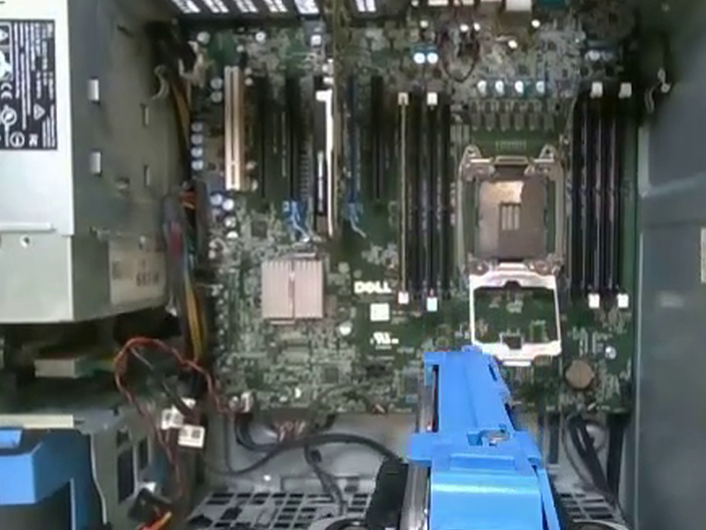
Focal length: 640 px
Prompt: Find the distance between the motherboard located at (428,190) and the camera. Give it in cm.
Response: ~45.6 centimeters.

Prompt: How far does the camera sit from the point at (497,190), in cm?
Response: ~45.2 centimeters.

Prompt: I'd like the distance from the camera to the point at (303,192). Give it in cm.
Response: ~46.7 centimeters.

Prompt: Work out how far the point at (586,512) is from the camera's viewpoint. Give it in cm.
Response: ~42.7 centimeters.

